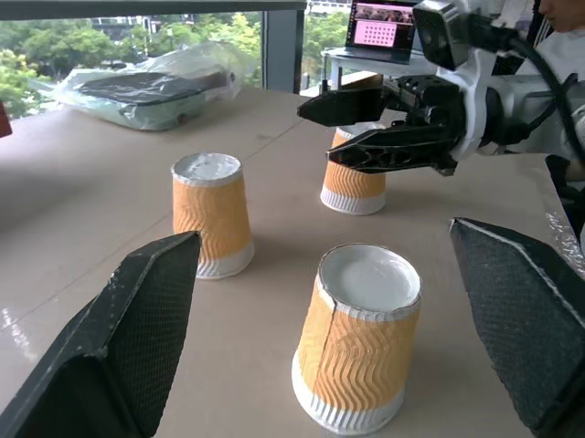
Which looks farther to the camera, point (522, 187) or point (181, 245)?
point (522, 187)

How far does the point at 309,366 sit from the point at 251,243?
0.146 metres

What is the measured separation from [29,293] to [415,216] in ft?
1.173

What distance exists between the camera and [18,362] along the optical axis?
0.220m

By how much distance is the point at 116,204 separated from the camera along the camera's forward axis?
381 mm

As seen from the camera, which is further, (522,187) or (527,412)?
(522,187)

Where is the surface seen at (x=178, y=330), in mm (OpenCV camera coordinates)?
(-26, 25, 82)

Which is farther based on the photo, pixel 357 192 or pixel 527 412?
pixel 357 192

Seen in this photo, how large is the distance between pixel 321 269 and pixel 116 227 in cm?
24.7

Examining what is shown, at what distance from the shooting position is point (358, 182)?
38.2 cm

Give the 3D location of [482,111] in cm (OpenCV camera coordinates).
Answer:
(12.7, -7.3, 24.1)

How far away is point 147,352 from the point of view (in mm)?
67

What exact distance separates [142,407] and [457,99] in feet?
0.832

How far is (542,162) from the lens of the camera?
1.767ft

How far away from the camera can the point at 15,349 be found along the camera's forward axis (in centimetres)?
22.8

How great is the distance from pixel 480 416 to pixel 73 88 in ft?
2.234

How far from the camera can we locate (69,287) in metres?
0.276

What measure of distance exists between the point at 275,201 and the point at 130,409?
34.8cm

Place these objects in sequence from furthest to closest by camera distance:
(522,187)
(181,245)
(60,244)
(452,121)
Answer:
(522,187) > (60,244) > (452,121) > (181,245)

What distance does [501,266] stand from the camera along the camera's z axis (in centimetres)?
7.6

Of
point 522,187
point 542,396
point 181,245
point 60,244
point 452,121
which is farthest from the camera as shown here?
point 522,187

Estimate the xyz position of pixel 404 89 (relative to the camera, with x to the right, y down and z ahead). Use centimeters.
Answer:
(8.1, -9.6, 26.3)

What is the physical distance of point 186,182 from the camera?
0.892 feet
